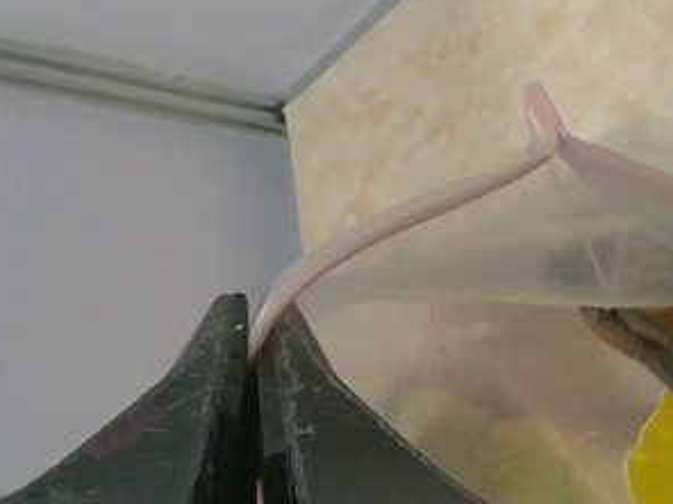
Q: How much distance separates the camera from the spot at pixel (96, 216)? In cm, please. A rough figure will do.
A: About 87cm from the camera.
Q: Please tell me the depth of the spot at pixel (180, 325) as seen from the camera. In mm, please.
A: Approximately 880mm.
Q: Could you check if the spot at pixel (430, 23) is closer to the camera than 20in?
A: No
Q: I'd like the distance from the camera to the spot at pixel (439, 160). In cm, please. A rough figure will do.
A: 76cm from the camera.
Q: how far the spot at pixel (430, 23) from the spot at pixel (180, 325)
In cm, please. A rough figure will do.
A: roughly 34cm
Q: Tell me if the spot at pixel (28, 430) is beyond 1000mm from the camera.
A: No
